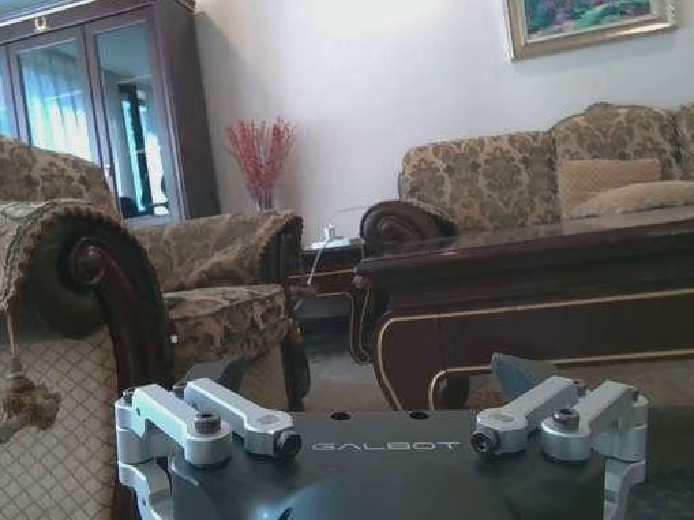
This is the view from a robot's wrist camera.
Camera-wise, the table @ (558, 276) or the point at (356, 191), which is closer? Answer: table @ (558, 276)
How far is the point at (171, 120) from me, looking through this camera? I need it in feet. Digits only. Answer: 9
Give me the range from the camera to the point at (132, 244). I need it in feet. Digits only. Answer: 3
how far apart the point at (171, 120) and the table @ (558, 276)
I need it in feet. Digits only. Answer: 8
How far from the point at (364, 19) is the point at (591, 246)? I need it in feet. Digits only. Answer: 8
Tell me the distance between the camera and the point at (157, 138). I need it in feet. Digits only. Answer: 9
